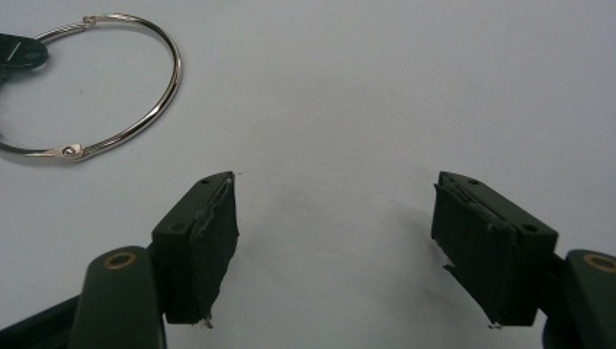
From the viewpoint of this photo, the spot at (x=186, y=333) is ten centimetres away.
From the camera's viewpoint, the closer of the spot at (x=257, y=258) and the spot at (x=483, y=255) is the spot at (x=483, y=255).
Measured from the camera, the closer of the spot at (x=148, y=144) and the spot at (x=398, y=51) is the spot at (x=148, y=144).
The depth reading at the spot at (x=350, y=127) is thirteen centimetres.
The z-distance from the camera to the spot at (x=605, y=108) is fourteen centimetres.
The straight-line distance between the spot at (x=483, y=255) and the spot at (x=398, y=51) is eleven centimetres.
